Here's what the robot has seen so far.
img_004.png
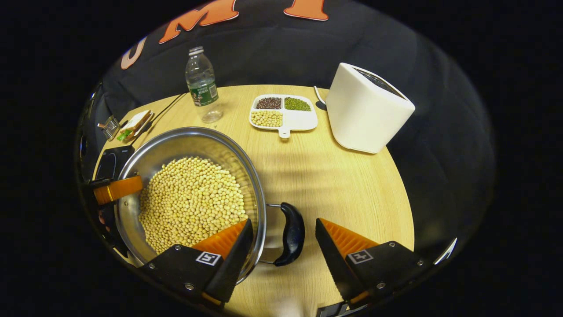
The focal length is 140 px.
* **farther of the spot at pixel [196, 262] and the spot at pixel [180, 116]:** the spot at pixel [180, 116]
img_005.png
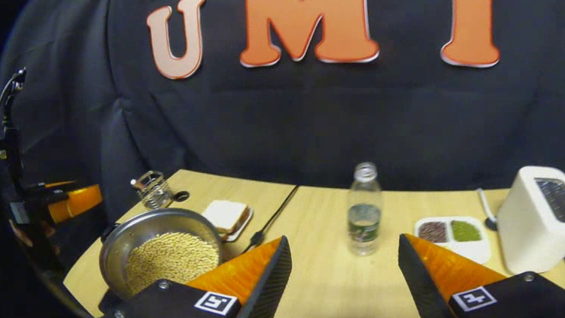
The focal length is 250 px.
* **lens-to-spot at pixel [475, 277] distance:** 7.1 centimetres
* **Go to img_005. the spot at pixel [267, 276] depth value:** 10.2 centimetres
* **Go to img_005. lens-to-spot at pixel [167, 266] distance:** 38.2 centimetres
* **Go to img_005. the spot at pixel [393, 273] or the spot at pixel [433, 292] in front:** the spot at pixel [433, 292]
